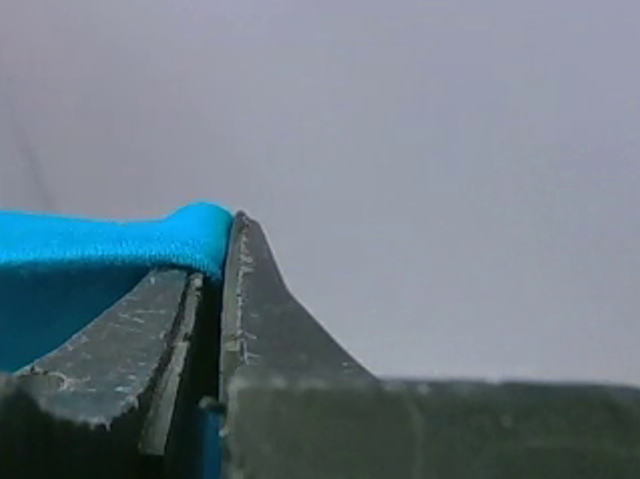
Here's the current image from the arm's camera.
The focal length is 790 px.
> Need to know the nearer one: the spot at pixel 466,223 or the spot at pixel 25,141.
The spot at pixel 466,223
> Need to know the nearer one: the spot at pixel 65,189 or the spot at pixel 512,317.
The spot at pixel 512,317
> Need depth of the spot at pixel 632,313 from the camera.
Roughly 64.7 centimeters
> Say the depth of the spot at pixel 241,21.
Roughly 61.4 centimeters
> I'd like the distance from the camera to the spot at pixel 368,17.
Roughly 56.6 centimeters
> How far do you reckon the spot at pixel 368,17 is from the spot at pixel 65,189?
Roughly 45.5 centimeters
